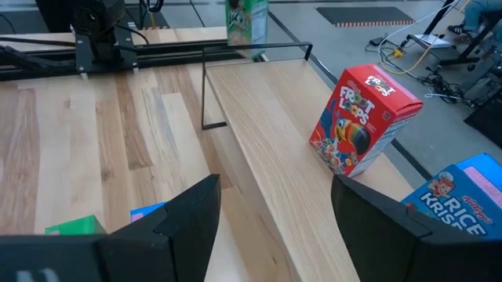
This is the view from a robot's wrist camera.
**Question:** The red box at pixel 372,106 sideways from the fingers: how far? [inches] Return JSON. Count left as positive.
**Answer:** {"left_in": -4.0}

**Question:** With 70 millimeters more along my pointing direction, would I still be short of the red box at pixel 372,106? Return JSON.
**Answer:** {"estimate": true}

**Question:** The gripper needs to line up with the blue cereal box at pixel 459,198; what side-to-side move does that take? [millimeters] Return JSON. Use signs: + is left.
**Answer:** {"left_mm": -149}

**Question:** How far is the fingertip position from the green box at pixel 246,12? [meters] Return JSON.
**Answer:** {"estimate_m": 0.425}

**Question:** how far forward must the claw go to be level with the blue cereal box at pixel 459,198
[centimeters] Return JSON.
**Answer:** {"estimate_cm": 7.2}

